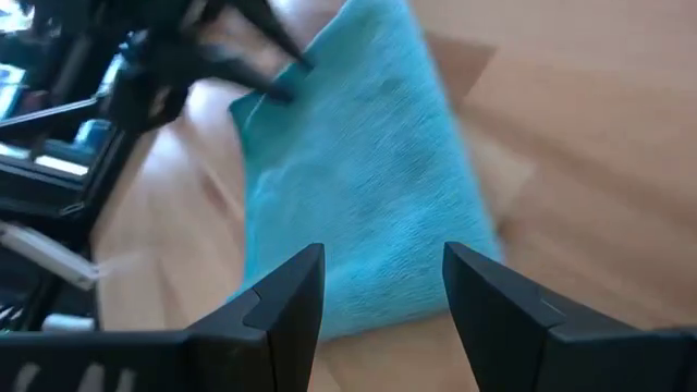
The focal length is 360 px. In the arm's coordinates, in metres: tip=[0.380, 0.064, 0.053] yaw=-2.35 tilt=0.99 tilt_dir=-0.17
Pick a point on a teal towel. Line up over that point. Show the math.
Teal towel: pixel (359, 173)
Where the gripper would land: (469, 281)
Error right in the picture ≈ -0.056 m
Error up in the picture ≈ 0.067 m
Picture right, in the arm's axes = (cos(yaw), sin(yaw)) = (cos(-2.35), sin(-2.35)) = (-0.703, -0.711)
Picture up, in the arm's axes = (-sin(yaw), cos(yaw)) = (0.711, -0.703)
Move = error right · picture right + error up · picture up = -0.056 · (-0.703, -0.711) + 0.067 · (0.711, -0.703) = (0.087, -0.007) m
Target = tip + move = (0.380, 0.064) + (0.087, -0.007) = (0.467, 0.057) m
Length of the move = √(0.087² + (-0.007)²) = 0.087 m
Lined up to begin with (within 0.02 m)? 0.087 ≥ 0.02, so no
